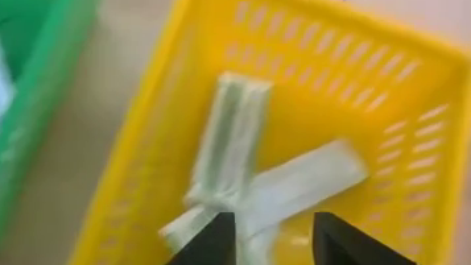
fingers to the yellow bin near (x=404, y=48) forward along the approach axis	7 centimeters
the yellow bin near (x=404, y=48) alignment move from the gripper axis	5 centimeters to the right, 4 centimeters up
